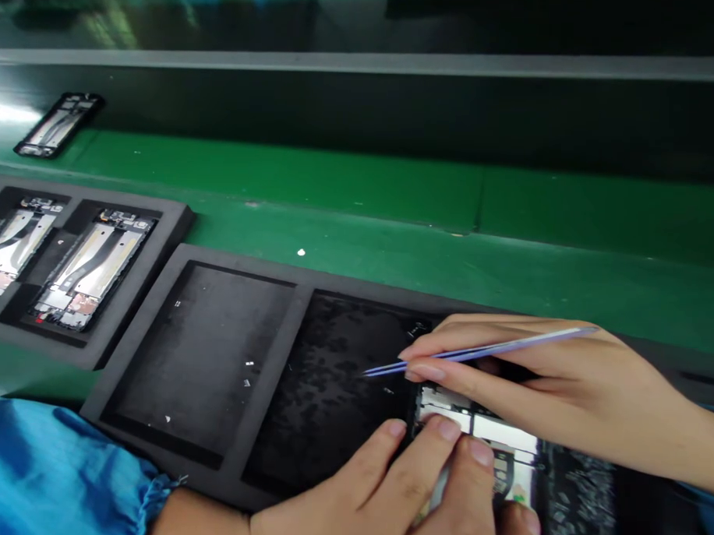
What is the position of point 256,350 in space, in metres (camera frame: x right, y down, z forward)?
(-0.079, 0.094, 0.195)

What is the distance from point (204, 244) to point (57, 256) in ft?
0.558

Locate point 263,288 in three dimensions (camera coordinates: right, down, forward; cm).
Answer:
(-8.1, 2.6, 21.7)

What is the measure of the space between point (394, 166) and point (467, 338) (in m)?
0.274

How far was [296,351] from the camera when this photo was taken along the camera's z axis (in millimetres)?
206

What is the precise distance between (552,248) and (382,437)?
0.260 m

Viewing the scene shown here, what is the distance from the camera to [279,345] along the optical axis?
18.4cm

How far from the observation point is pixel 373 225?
0.937 ft

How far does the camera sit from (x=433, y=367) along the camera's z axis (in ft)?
0.544

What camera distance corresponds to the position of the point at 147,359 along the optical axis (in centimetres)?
16.4

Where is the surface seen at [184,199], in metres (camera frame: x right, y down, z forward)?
(-0.185, -0.105, 0.234)

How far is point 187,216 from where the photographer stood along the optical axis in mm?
214

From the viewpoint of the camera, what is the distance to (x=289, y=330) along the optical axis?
190 millimetres

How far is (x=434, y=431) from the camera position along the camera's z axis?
18.3 centimetres

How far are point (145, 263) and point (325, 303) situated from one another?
173 millimetres

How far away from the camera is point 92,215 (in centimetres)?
18.9

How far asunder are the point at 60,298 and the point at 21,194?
19.4 centimetres

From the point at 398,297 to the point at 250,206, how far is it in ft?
0.615
